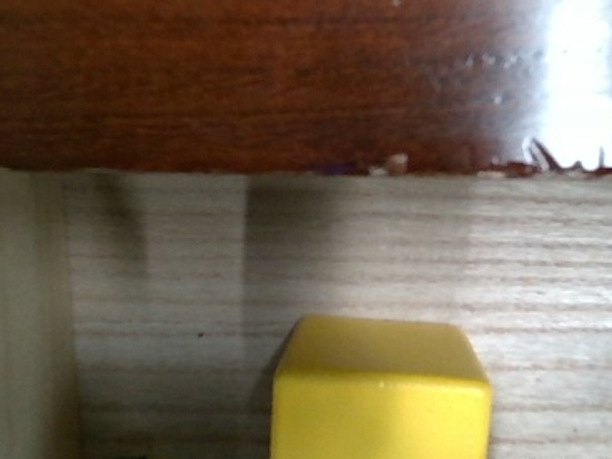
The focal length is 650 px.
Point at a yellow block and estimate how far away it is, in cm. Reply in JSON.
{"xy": [380, 411], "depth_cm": 14.3}
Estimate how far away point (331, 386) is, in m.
0.142
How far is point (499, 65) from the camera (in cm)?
9.7
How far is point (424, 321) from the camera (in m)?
0.190
